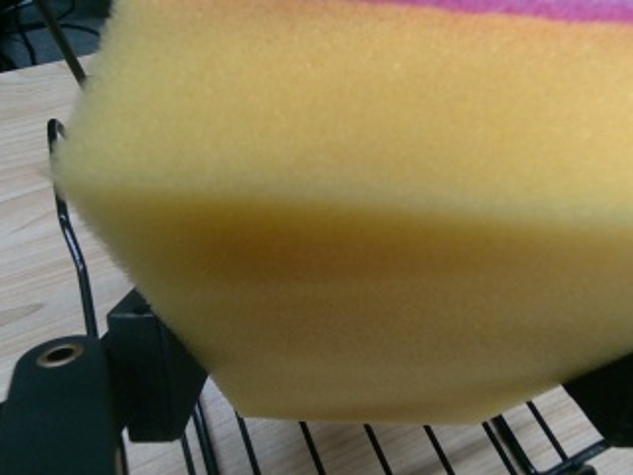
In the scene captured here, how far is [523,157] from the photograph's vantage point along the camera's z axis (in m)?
0.034

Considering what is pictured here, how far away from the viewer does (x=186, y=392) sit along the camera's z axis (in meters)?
0.078

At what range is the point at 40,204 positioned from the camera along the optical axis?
22.3 cm

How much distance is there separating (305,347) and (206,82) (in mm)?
40

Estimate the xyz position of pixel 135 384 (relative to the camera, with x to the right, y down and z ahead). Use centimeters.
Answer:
(-3.1, 2.5, 7.4)

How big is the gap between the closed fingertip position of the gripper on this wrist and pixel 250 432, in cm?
9.4

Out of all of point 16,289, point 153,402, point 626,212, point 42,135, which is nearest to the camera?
point 626,212

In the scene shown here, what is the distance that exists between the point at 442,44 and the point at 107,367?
6.2cm

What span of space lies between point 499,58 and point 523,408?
169mm

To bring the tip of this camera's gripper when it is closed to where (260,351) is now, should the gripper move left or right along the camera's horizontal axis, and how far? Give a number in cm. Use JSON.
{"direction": "left", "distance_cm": 2.2}

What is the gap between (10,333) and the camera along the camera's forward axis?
0.187 m

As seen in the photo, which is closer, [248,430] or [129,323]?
[129,323]

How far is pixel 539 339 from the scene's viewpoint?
58 millimetres

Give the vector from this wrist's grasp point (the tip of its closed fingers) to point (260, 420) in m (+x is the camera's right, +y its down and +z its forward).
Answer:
(-0.036, 0.064, 0.054)

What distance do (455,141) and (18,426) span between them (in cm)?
6.0

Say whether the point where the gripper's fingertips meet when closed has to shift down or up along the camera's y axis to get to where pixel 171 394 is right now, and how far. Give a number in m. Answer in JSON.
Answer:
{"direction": "down", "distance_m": 0.019}

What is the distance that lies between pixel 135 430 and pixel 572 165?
0.078 metres

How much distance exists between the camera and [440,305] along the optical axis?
0.160 feet

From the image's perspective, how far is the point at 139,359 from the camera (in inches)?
2.85

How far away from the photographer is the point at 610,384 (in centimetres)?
7.2

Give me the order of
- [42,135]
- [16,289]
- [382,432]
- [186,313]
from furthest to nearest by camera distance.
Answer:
[42,135] > [16,289] > [382,432] > [186,313]

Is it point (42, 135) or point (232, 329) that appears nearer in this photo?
point (232, 329)

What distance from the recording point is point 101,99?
35 mm

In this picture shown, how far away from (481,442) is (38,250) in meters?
0.214

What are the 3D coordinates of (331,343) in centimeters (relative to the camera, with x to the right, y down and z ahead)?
(0.2, 1.5, 6.0)

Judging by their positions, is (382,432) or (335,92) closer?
(335,92)

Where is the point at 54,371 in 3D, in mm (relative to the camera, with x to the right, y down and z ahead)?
(-38, 19, 63)
